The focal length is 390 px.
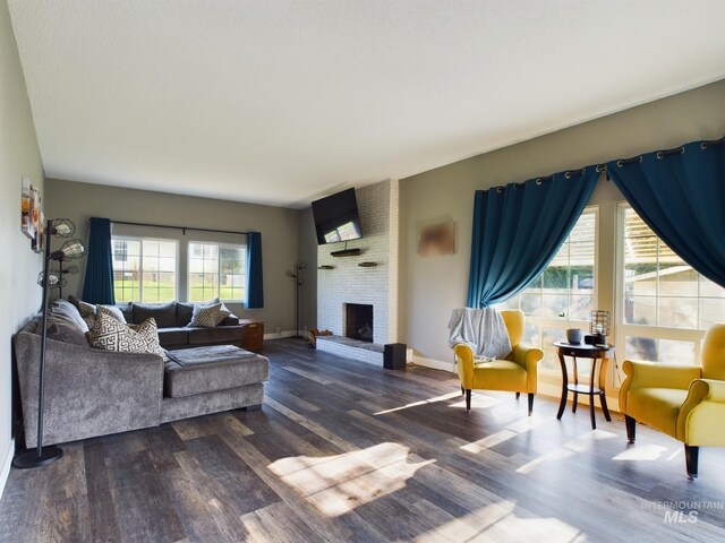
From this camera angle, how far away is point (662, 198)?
324 cm

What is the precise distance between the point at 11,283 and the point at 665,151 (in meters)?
4.86

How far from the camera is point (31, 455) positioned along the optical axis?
8.38ft

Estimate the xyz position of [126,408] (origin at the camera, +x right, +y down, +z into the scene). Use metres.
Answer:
(-1.78, 1.04, 2.96)

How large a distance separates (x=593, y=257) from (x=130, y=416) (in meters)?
4.29

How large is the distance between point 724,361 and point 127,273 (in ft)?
24.8

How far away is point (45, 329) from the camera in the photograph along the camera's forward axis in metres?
2.52

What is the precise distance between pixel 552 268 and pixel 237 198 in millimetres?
5610

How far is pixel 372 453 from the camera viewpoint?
2734mm

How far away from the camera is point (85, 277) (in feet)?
20.0

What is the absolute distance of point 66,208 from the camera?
6098 mm

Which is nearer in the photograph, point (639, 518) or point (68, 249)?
point (639, 518)

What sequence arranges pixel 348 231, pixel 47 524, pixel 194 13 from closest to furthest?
1. pixel 47 524
2. pixel 194 13
3. pixel 348 231

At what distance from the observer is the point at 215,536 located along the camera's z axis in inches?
71.6

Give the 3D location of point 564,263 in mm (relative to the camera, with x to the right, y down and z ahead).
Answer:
(2094, -88, 4078)

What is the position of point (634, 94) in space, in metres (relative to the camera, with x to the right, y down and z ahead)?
(2.26, -1.47, 3.26)

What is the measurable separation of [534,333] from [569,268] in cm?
80

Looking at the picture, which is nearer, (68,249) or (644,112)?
(68,249)

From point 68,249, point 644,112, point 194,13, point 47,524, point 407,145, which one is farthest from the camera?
point 407,145

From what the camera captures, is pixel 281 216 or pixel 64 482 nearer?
pixel 64 482

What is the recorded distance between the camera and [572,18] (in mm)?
2295

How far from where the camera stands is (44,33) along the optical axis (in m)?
2.46

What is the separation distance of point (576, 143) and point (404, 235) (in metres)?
2.65
